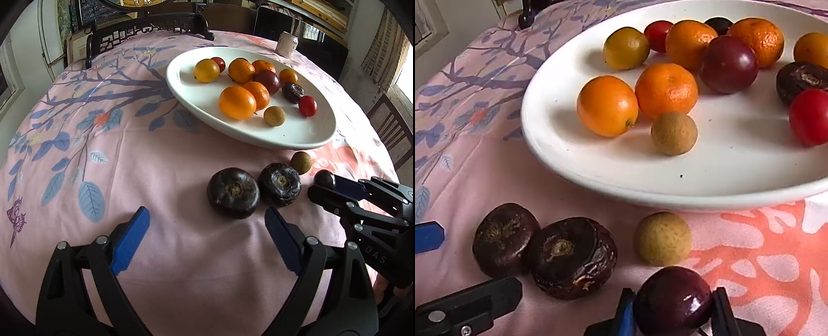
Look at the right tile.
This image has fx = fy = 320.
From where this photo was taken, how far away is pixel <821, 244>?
About 4.8 inches

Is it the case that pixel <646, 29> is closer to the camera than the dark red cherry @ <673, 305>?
No

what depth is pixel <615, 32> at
About 9.5 inches

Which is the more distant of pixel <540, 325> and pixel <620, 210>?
Pixel <620, 210>

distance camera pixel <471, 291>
About 4.4 inches

